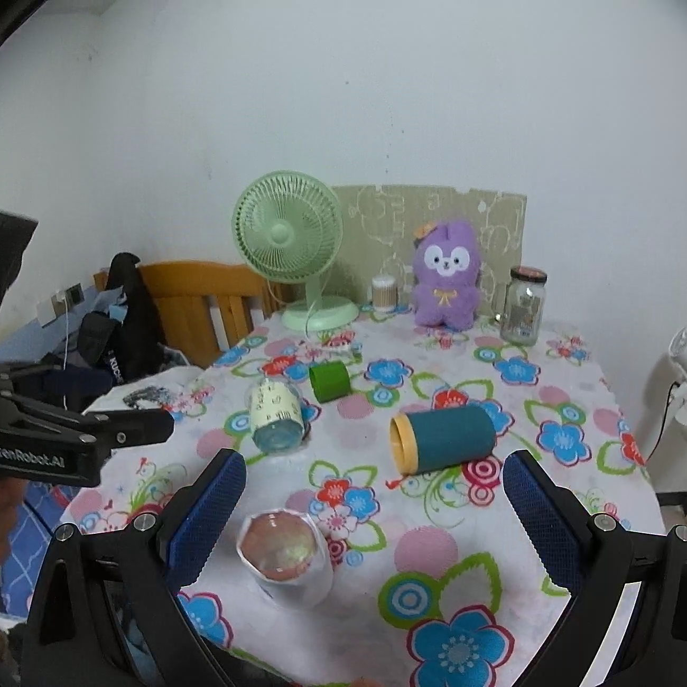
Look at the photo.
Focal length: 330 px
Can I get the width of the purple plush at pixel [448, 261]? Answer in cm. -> My estimate is 13.0 cm.
